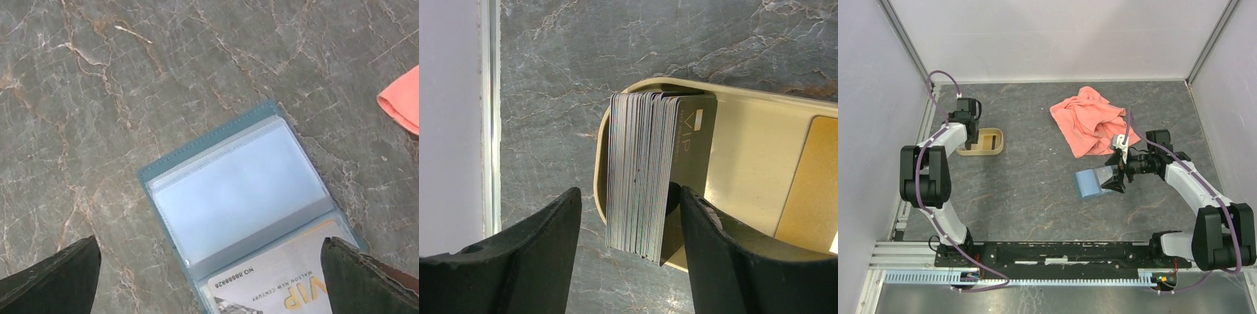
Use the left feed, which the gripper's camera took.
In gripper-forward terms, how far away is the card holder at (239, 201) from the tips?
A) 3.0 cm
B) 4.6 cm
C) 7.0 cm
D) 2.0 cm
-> C
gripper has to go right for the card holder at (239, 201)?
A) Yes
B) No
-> A
